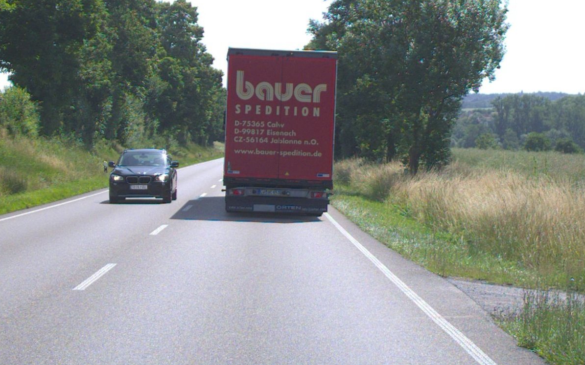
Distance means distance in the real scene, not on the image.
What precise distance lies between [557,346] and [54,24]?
4403 centimetres

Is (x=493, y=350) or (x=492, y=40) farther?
(x=492, y=40)

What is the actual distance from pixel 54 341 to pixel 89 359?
3.74 ft

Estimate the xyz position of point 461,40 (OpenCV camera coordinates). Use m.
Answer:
(5.98, -4.98, 59.19)

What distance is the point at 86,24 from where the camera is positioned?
56.6 metres

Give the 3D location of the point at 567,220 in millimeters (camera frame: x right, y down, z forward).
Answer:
(4166, 577, 25458)

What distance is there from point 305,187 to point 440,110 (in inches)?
782

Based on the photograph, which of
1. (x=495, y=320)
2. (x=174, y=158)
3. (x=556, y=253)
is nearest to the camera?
(x=495, y=320)

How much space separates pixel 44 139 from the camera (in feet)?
243

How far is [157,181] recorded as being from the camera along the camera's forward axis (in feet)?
158

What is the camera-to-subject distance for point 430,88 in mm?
59751

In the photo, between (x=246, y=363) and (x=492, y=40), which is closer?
(x=246, y=363)

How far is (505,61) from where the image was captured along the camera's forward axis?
60219 millimetres

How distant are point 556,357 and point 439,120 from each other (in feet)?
162

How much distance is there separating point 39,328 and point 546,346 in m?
4.23

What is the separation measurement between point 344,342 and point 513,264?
35.6 feet

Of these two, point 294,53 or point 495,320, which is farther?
point 294,53

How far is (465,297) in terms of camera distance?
18.1 metres

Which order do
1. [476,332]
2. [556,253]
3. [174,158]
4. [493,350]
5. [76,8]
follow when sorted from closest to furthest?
[493,350] → [476,332] → [556,253] → [174,158] → [76,8]

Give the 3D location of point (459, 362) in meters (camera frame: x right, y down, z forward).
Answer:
(1.23, 1.32, 12.38)

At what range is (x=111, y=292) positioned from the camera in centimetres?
1759

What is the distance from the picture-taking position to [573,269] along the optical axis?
71.4 ft

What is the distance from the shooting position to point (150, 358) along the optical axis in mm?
12270
